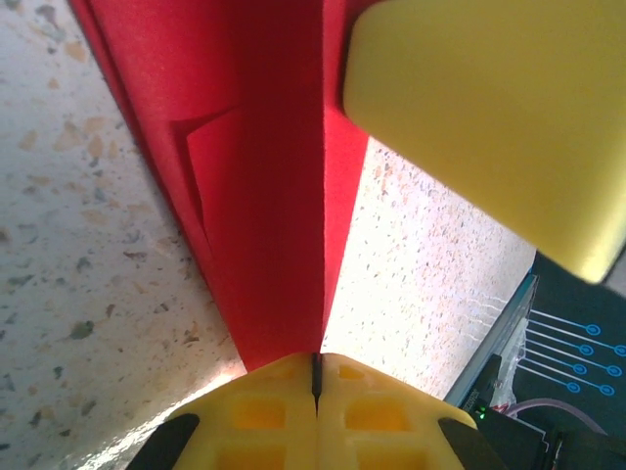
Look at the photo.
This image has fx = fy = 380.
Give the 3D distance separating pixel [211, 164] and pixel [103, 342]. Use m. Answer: 0.039 m
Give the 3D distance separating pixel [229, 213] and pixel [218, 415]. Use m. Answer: 0.040 m
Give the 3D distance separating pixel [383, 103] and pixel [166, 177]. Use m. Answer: 0.042 m
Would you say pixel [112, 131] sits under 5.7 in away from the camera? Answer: yes
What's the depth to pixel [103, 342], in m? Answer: 0.070 m
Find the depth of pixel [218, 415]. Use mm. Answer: 63 mm
